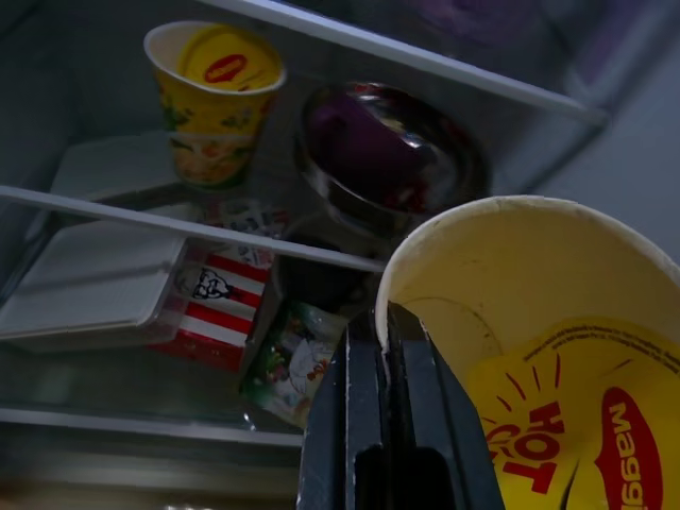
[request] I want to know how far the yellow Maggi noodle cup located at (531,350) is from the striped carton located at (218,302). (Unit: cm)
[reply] About 42.0 cm.
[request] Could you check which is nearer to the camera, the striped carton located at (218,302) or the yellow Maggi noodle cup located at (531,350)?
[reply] The yellow Maggi noodle cup.
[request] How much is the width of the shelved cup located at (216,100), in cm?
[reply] About 9.6 cm.
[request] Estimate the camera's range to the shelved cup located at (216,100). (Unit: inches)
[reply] About 12.3 in.
